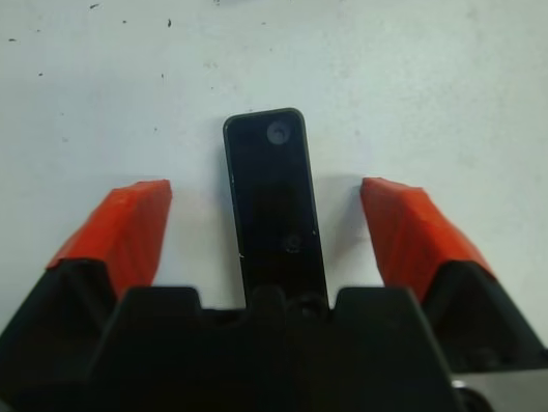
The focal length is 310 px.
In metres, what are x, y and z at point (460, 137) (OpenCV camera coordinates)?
(0.069, -0.025, 0.118)

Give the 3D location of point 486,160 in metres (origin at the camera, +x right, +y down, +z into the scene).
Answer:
(0.079, -0.017, 0.118)

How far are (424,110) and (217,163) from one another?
0.080 m

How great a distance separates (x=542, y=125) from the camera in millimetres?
118

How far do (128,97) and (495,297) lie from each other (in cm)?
13.0

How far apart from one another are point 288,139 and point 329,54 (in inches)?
1.55

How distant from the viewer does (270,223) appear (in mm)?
107

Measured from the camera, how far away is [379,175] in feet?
0.389

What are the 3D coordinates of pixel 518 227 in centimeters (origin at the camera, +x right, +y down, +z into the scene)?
(9.2, 0.8, 11.8)

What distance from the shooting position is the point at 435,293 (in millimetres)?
77

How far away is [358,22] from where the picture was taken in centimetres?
11.8

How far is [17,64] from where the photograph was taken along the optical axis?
0.118 metres

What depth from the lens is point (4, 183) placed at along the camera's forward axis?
0.386 ft

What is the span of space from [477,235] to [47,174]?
167 millimetres

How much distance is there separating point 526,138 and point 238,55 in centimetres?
11.2

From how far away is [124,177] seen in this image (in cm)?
11.8

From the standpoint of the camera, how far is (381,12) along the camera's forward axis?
118 millimetres

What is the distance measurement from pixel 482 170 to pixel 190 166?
0.110 m
